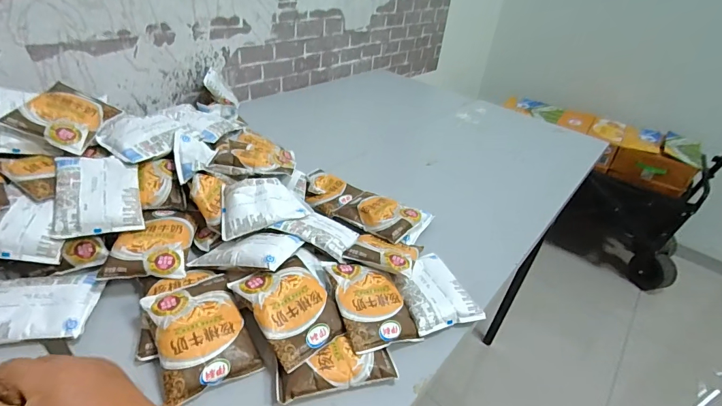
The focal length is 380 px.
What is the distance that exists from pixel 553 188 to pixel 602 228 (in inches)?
44.80

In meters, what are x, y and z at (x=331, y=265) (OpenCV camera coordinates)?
(-0.038, 0.081, 0.494)

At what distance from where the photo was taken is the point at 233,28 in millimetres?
912

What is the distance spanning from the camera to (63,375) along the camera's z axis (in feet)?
0.920

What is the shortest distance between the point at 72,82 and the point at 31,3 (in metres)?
0.137

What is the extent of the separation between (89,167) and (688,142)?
6.531ft

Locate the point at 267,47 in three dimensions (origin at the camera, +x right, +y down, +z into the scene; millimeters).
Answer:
(-248, -412, 1007)

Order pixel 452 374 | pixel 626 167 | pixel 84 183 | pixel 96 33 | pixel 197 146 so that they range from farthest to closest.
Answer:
pixel 626 167, pixel 452 374, pixel 96 33, pixel 197 146, pixel 84 183

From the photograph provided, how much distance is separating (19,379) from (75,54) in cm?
65.5

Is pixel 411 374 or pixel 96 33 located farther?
pixel 96 33

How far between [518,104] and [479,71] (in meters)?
0.410

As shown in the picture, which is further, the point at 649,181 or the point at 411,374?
the point at 649,181

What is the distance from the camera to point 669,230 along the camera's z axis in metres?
1.421

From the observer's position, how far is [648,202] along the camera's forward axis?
1.475m

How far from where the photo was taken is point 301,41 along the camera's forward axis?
1.089 meters

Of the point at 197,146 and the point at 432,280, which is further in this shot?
the point at 197,146

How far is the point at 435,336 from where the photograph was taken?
0.471 metres

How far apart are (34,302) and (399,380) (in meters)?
0.421

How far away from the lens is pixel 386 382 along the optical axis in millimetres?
419

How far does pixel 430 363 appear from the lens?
1.472ft

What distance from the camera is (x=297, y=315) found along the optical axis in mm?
436

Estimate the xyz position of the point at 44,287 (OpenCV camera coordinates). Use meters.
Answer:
(-0.373, 0.100, 0.448)

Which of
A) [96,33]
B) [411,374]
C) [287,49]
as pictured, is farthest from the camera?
[287,49]
